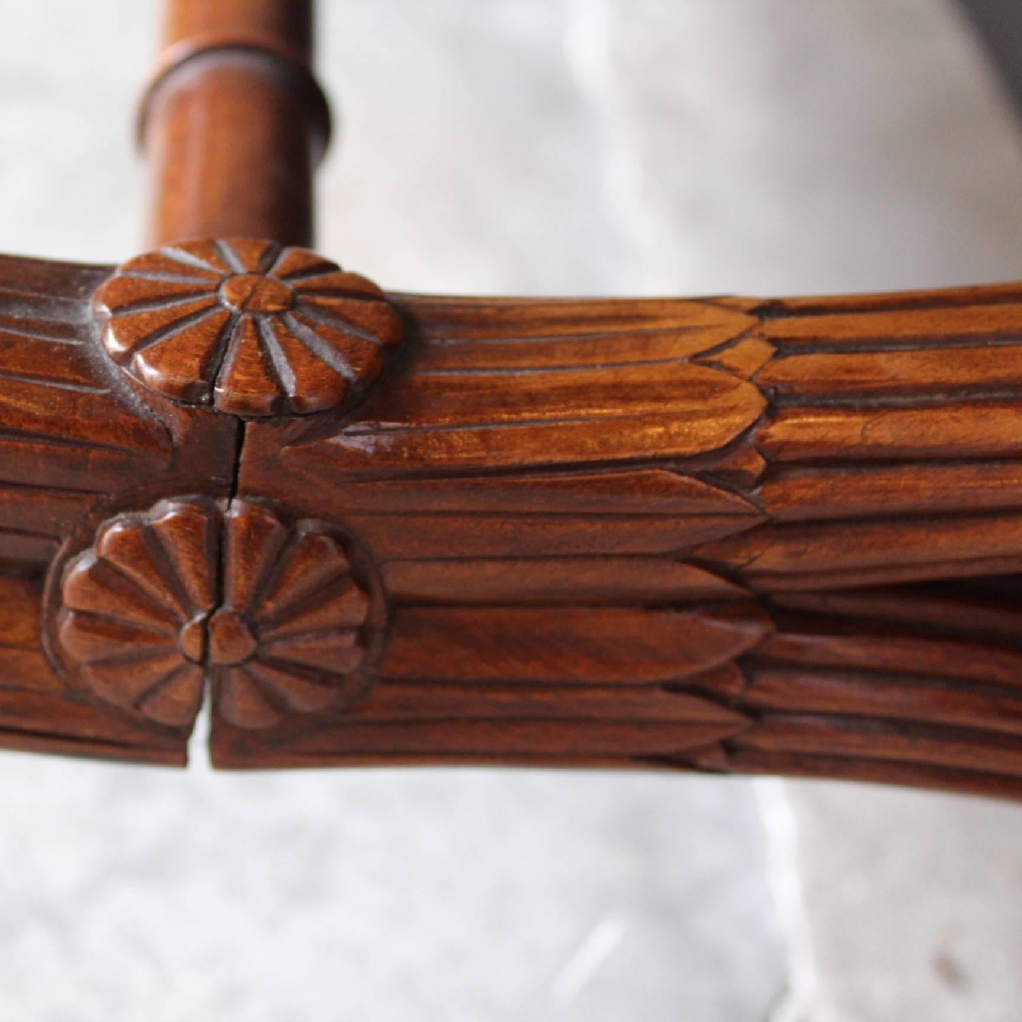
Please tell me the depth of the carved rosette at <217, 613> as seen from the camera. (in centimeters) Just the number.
30.9

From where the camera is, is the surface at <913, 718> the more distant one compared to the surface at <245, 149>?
No.

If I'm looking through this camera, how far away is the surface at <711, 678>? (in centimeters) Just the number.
33.0

